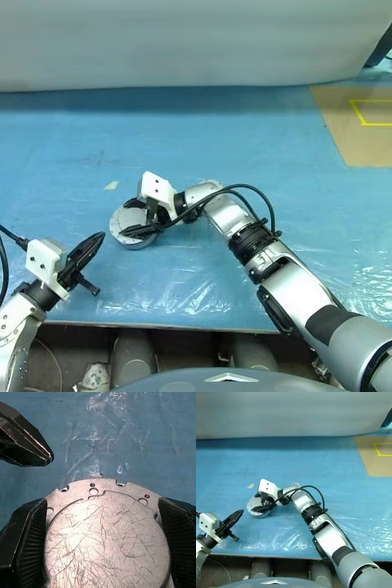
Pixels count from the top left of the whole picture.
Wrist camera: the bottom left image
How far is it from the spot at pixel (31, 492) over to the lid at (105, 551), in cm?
10.7 centimetres
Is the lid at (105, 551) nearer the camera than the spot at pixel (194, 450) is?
Yes
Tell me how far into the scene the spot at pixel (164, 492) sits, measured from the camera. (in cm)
17.4 centimetres
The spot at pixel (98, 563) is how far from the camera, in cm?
8.1 centimetres
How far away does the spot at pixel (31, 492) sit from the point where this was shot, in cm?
17.1 centimetres
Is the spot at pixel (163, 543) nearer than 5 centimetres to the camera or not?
No
